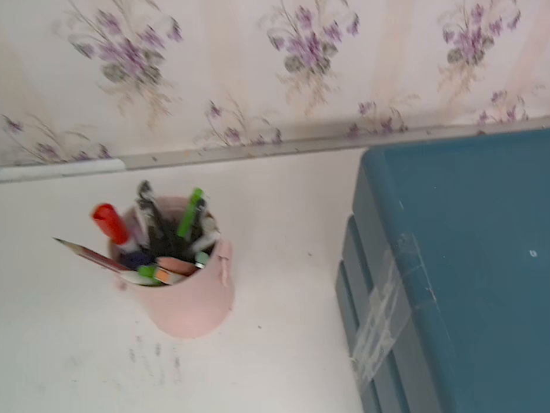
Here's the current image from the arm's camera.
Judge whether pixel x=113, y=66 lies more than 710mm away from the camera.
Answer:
nope
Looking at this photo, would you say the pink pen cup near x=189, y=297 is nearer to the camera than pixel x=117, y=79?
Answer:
yep
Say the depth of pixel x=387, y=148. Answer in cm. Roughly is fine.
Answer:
Roughly 29cm.
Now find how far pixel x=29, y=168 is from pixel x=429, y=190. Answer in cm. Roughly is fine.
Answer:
Estimated: 53cm.
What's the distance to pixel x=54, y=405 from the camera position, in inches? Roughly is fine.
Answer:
It's about 16in away.
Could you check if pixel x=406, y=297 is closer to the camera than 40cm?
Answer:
yep
